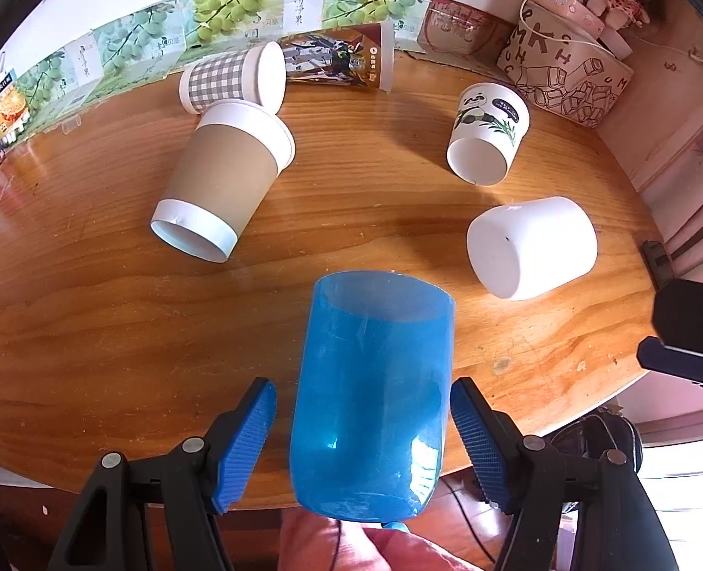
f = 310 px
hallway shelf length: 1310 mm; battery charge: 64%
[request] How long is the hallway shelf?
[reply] 1310 mm
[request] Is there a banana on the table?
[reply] No, there is no banana on the table.
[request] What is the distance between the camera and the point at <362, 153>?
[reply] 0.237 m
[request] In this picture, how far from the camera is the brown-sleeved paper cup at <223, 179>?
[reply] 0.144 m
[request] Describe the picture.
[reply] A black gripper with blue pads reaches over a wooden table where several cups lie on their sides, with a blue cup between its jaws.
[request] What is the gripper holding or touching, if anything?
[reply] A translucent blue cup.
